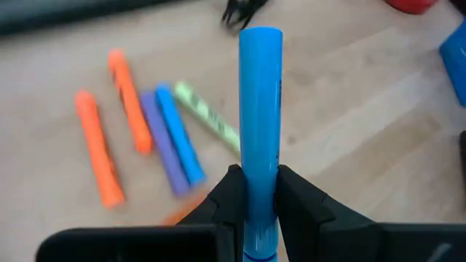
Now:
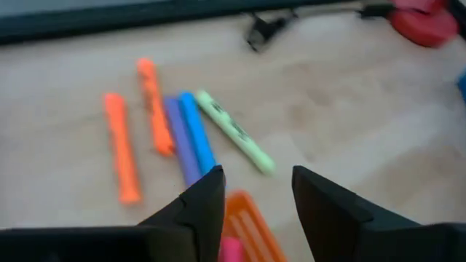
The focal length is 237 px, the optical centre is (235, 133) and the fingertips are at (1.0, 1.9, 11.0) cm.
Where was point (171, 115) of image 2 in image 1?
[148, 111]
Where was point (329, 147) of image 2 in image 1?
[312, 127]
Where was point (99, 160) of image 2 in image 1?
[79, 165]
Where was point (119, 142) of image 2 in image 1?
[95, 144]
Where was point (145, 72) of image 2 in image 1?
[117, 66]
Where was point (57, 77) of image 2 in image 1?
[24, 80]
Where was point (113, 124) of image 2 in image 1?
[87, 126]
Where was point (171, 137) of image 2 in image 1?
[149, 134]
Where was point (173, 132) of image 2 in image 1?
[151, 130]
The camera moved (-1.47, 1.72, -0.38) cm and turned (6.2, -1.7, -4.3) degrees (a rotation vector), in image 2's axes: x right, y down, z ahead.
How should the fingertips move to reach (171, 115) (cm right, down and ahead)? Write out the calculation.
In image 1: (148, 111)
Lens distortion: small
Without the rotation = (148, 111) rotated by (-6.2, 1.7, 4.3) degrees = (157, 131)
Disparity in y = 131 - 115 = 16 px
Pixels from centre = 131 - 133 = -2 px
Depth = (focal length · move down - pixels from centre · move ahead) / disparity = (237 · 1.72 - (-2) · (-0.38)) / 16 = (407.64 - 0.76) / 16 = 406.88 / 16 = 25.4 cm
Right of the camera = (x - centre x) · depth / focal length = (171 - 235) · 25.4 / 237 = -6.9 cm
Down from the camera = (y - centre y) · depth / focal length = (115 - 133) · 25.4 / 237 = -1.9 cm
Offset = (right, down, depth) - fingertips = (-6.9, -1.9, 25.4) - (1.0, 1.9, 11.0) = (-7.9, -3.8, 14.4) cm
Between the fingers? no
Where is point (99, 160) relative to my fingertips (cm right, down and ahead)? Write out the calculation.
In image 1: (79, 165)
Lens distortion: small
Without the rotation = (79, 165) rotated by (-6.2, 1.7, 4.3) degrees = (83, 179)
Disparity in y = 179 - 160 = 19 px
Pixels from centre = 179 - 133 = 46 px
Depth = (focal length · move down - pixels from centre · move ahead) / disparity = (237 · 1.72 - 46 · (-0.38)) / 19 = (407.64 - (-17.48)) / 19 = 425.12 / 19 = 22.4 cm
Right of the camera = (x - centre x) · depth / focal length = (99 - 235) · 22.4 / 237 = -12.9 cm
Down from the camera = (y - centre y) · depth / focal length = (160 - 133) · 22.4 / 237 = 2.6 cm
Offset = (right, down, depth) - fingertips = (-12.9, 2.6, 22.4) - (1.0, 1.9, 11.0) = (-13.9, 0.7, 11.4) cm
Between the fingers? no
